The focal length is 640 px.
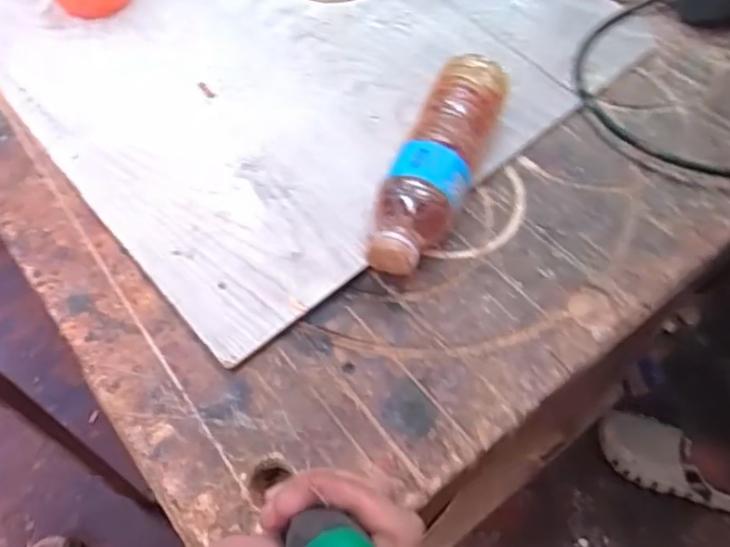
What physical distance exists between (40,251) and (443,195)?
0.30 meters

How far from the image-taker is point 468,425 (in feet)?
1.31

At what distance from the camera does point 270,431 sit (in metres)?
0.40

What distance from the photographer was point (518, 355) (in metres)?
0.42

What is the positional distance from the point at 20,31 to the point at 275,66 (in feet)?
0.86

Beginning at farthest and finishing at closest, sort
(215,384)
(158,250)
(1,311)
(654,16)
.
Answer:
(1,311) > (654,16) > (158,250) > (215,384)

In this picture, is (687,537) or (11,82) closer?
(11,82)

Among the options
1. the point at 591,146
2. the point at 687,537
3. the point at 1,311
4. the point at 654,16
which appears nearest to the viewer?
the point at 591,146

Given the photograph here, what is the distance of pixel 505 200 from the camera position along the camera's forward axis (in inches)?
19.19

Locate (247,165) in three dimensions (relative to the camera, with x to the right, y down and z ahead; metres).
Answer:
(-0.093, -0.085, 0.498)

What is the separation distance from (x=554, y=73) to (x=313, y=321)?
0.30 m

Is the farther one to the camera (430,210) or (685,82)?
(685,82)

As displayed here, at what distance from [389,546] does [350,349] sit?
19.2 cm

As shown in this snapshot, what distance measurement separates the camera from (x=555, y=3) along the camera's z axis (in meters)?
0.59

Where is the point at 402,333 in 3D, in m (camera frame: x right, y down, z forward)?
(0.025, 0.041, 0.433)

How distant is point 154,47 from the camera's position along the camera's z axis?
0.58 metres

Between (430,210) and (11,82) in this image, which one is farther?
(11,82)

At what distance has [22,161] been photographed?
1.695 feet

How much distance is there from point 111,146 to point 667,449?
1.06m

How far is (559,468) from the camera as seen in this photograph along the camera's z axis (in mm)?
1180

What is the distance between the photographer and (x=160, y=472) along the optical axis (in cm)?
38.4

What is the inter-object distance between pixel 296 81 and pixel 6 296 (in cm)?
114.1

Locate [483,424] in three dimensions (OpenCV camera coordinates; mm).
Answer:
(73, 94, 399)
